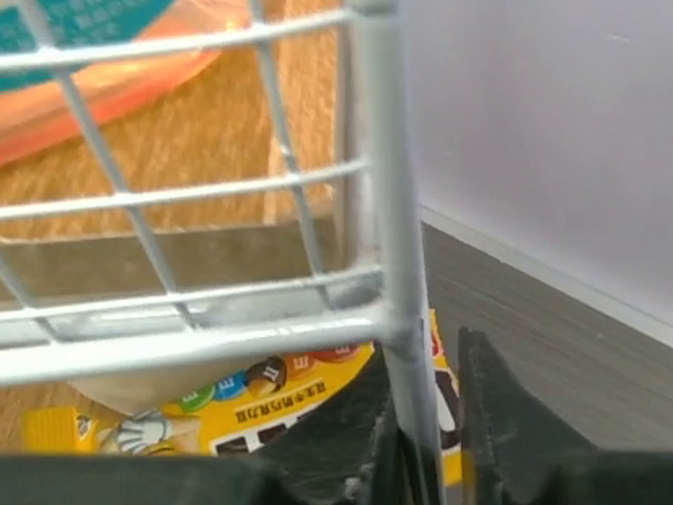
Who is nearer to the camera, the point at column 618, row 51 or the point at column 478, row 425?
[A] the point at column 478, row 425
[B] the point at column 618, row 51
A
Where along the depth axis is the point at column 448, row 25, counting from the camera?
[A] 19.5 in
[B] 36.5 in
A
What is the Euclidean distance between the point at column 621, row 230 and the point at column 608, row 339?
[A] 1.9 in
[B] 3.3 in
B
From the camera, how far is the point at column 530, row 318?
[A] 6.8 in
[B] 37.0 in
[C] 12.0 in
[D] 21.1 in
D
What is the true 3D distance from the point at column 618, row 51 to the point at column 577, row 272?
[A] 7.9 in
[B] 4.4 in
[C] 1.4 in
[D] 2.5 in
A
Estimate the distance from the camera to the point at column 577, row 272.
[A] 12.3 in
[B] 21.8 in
B
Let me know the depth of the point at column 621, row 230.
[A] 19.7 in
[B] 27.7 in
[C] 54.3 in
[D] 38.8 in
A
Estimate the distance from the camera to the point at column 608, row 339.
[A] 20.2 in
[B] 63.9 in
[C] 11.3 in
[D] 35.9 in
A
